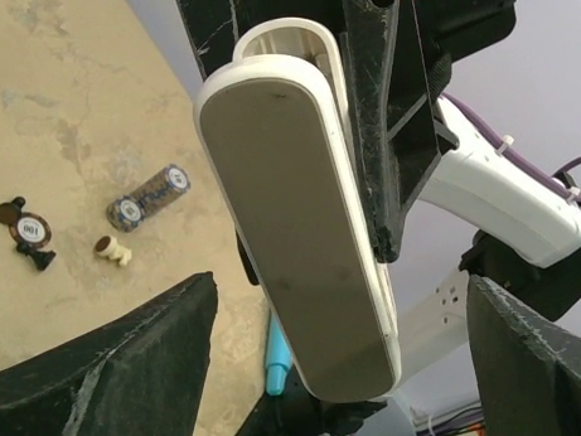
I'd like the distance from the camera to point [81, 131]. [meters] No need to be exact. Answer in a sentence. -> The distance from the camera to point [81, 131] is 0.69 m.
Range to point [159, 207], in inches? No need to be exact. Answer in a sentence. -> From where the picture was taken, point [159, 207] is about 27 in away.
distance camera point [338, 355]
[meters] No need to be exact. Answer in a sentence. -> The distance between the lens and point [338, 355] is 0.15 m.
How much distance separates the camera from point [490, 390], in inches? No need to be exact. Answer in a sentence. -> In this image, the depth of point [490, 390] is roughly 5 in.
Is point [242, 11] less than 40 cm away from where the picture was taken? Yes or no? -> Yes.
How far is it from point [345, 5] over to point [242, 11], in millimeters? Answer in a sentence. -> The distance from point [345, 5] to point [242, 11] is 39 mm.
